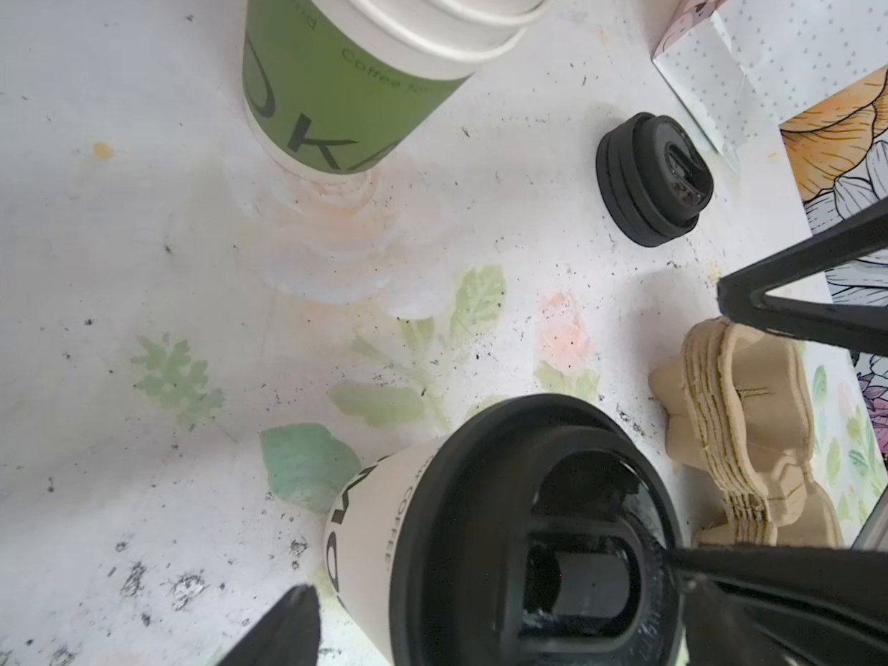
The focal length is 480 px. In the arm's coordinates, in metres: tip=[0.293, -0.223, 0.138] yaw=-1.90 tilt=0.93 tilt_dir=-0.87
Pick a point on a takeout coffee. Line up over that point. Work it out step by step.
Takeout coffee: at (534, 580)
Where the gripper would land: (482, 612)
Offset right in the image: about 0.013 m
Offset up in the image: about 0.005 m
Image right, in the arm's axes = (cos(yaw), sin(yaw)) = (cos(-1.90), sin(-1.90)) = (-0.323, -0.946)
Image up, in the arm's axes = (-sin(yaw), cos(yaw)) = (0.946, -0.323)
Move = offset right * image right + offset up * image up = 0.013 * (-0.323, -0.946) + 0.005 * (0.946, -0.323) = (0.001, -0.014) m
Target = tip + move = (0.293, -0.223) + (0.001, -0.014) = (0.294, -0.237) m
Distance to move = sqrt(0.001^2 + (-0.014)^2) = 0.014 m
Already lined up (within 0.02 m)? 0.014 < 0.02, so yes
